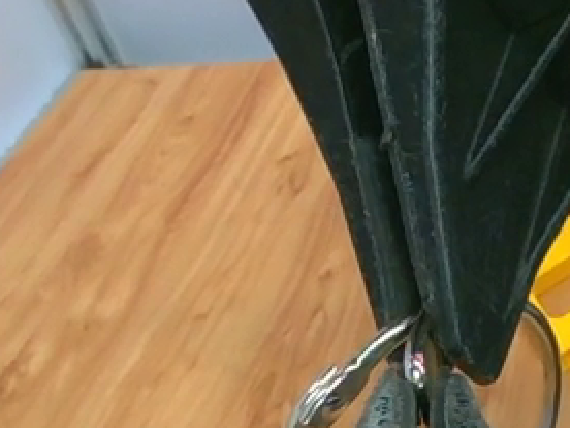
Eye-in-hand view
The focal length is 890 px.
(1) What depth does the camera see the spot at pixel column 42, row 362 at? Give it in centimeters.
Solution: About 59.2 cm.
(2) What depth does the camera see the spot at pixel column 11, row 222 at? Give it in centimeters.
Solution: About 73.1 cm.
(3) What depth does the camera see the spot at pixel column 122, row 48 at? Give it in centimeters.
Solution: About 94.7 cm.
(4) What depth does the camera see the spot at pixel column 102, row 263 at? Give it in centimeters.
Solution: About 65.5 cm.
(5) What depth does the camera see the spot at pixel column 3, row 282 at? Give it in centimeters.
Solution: About 67.2 cm.
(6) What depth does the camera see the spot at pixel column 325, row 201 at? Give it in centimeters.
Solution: About 63.2 cm.
